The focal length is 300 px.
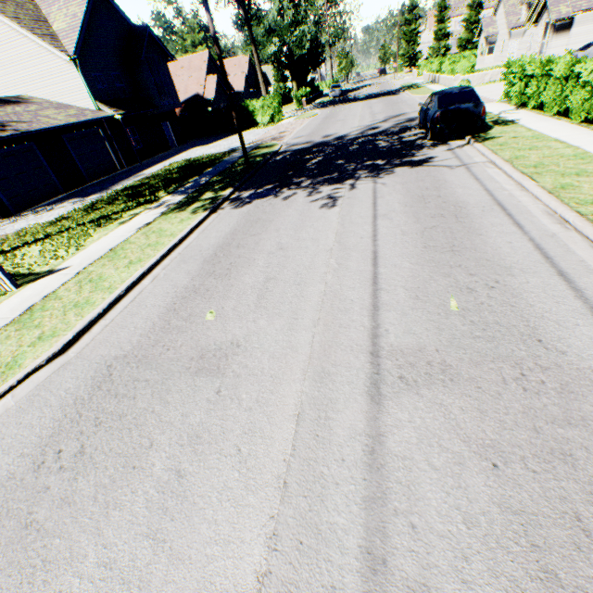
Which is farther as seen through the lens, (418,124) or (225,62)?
(225,62)

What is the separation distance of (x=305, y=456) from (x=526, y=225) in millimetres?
5967

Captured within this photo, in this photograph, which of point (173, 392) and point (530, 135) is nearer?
point (173, 392)

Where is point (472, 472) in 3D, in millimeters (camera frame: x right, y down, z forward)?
(1538, 1538, 2598)

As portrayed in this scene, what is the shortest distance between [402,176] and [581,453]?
864cm

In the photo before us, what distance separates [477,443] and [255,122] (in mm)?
34739

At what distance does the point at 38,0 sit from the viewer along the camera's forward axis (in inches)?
865

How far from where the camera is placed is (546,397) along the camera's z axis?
3018 mm

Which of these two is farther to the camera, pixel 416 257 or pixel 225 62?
pixel 225 62

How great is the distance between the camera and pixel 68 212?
14.1 m

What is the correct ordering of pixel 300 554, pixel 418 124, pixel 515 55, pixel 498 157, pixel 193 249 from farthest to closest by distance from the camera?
pixel 515 55 → pixel 418 124 → pixel 498 157 → pixel 193 249 → pixel 300 554

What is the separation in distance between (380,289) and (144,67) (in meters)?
29.9

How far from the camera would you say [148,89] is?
24.6 metres

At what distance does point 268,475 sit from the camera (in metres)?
2.88

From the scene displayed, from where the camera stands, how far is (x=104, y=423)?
12.3 ft

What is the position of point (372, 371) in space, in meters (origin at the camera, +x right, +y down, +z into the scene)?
(0.93, 0.92, 3.65)

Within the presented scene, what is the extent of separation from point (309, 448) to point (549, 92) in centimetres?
1633

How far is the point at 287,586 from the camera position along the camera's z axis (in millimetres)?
2213

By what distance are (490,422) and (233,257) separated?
18.8 feet

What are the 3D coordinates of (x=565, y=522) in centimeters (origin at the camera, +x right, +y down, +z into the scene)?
(202, 169, 222)

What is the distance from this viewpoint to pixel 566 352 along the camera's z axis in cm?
338

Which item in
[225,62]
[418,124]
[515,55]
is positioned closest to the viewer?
[418,124]

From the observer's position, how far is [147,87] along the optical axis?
2456 centimetres
